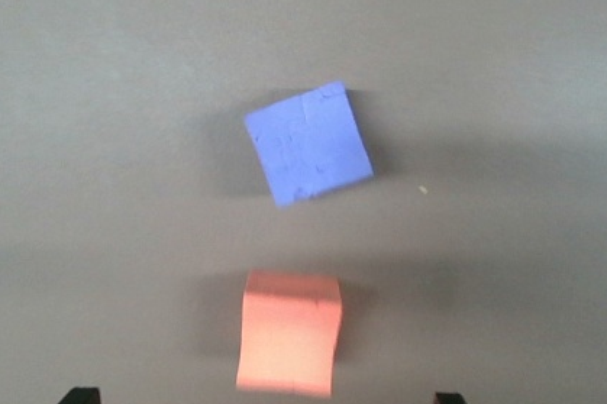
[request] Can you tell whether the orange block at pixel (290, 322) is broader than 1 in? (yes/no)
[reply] yes
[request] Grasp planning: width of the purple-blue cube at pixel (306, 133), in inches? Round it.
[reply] My estimate is 2 in.
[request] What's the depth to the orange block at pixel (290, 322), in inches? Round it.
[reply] About 14 in from the camera.
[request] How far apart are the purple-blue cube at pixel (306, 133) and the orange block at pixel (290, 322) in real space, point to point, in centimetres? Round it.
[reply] roughly 12 cm
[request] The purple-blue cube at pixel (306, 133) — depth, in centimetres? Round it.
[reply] It's roughly 33 cm from the lens.
